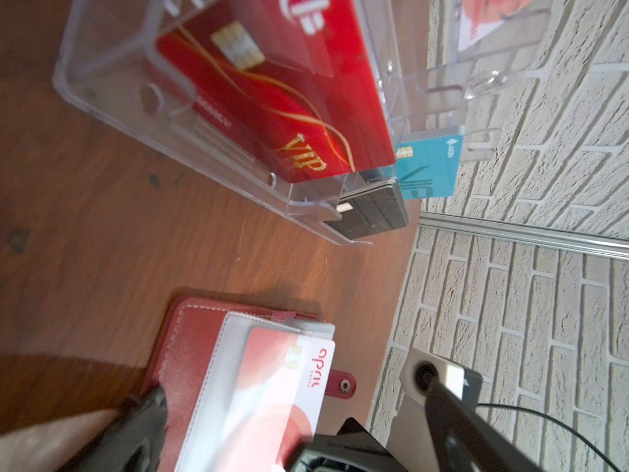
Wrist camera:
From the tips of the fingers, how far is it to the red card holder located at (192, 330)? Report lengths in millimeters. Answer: My estimate: 44 millimeters.
